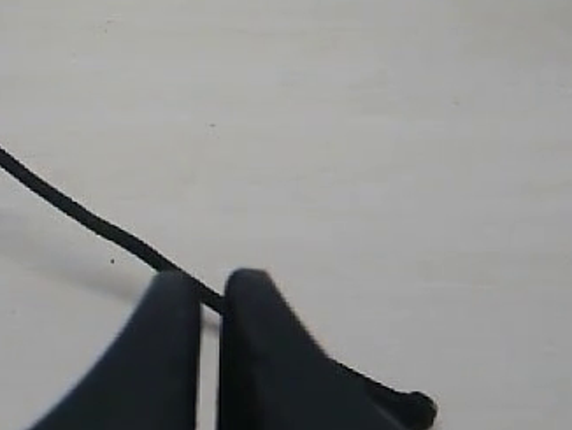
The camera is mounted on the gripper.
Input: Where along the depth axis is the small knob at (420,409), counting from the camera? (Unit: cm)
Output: 34.9 centimetres
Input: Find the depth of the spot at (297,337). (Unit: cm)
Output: 9.8 centimetres
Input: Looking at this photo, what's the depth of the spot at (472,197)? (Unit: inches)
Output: 18.5 inches
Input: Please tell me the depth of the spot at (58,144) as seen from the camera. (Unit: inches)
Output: 17.5 inches
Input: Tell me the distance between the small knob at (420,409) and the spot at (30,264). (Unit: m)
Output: 0.173 metres
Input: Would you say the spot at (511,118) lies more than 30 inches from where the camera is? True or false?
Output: false
